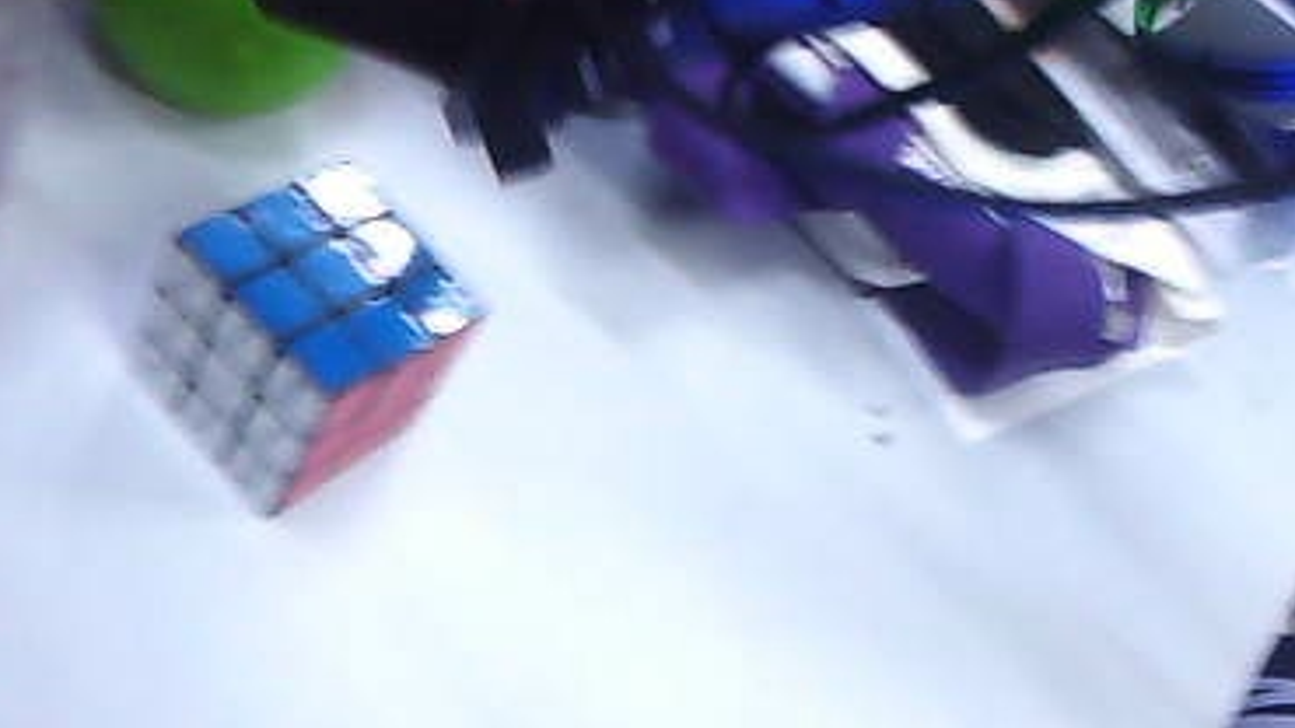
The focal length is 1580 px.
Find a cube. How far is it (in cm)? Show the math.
Pixel: (306, 323)
Endpoints: (183, 424), (412, 229)
Size in pixels = √((412 - 183)² + (424 - 229)²) = 301 px
Real size ≈ 7.9 cm
Depth = focal length × real size / size in pixels = 1580 × 7.9 / 301 = 41.5 cm
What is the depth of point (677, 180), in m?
0.567
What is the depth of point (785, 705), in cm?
45.4
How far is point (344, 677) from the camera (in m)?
0.397
